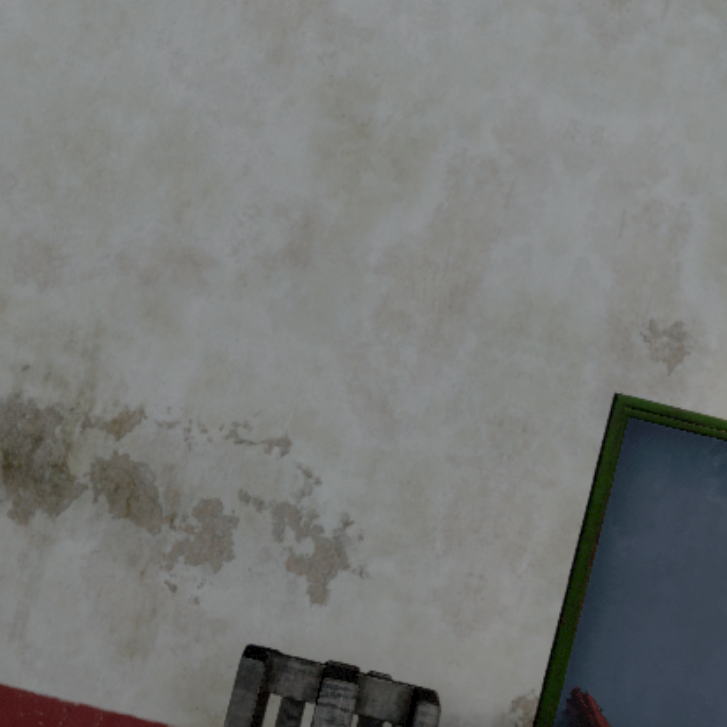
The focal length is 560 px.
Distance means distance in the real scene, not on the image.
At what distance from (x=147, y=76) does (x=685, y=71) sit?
7.28 feet

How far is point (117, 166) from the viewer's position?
2257mm

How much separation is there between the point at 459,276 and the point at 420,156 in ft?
1.70

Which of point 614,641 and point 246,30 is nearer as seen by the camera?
point 246,30

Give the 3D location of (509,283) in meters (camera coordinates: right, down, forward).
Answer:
(0.60, -0.34, 2.32)

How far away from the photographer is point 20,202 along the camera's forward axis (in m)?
2.26

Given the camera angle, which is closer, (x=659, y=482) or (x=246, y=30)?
(x=246, y=30)

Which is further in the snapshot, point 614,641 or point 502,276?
point 614,641

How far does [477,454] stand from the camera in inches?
92.9

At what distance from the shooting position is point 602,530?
2.44 m

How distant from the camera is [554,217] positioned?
2307 mm

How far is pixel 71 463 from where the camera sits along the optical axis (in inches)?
91.7

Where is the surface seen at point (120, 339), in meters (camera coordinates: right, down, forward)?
(-0.99, -0.10, 2.30)

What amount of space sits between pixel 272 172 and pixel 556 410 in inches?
60.1

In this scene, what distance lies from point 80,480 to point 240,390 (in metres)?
0.75

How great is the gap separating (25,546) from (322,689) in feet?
4.35

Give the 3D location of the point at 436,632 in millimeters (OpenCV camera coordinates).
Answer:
(301, 1101, 2401)

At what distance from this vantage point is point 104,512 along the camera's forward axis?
2344 millimetres

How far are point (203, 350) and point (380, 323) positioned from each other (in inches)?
28.8

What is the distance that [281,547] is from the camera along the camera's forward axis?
2368mm

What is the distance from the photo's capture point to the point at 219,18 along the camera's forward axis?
7.32 feet
